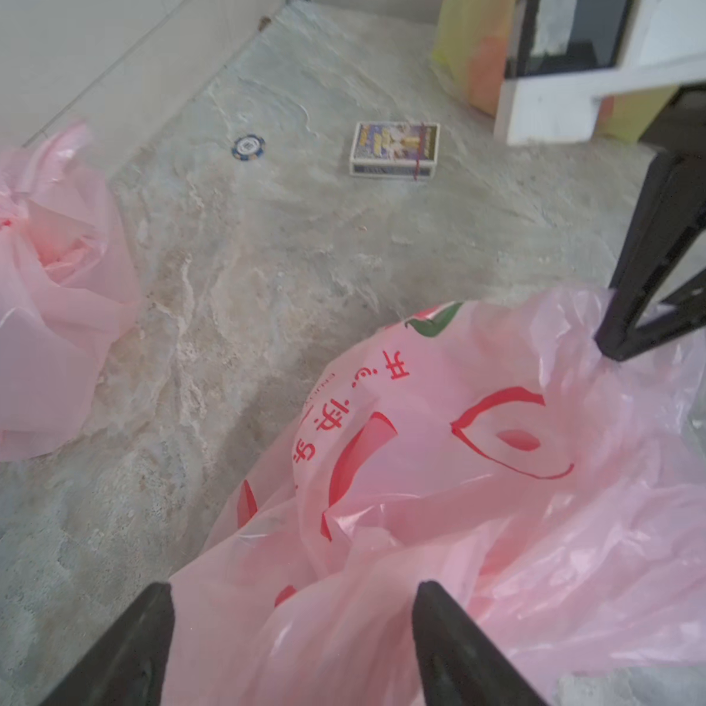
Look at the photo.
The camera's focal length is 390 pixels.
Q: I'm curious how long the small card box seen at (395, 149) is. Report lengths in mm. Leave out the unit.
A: 89
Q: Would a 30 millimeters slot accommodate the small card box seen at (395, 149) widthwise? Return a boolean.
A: False
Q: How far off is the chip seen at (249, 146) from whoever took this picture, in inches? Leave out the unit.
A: 18.1
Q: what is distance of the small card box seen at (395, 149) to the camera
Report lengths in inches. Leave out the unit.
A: 16.5
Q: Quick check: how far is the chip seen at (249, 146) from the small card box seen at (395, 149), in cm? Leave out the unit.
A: 16.8
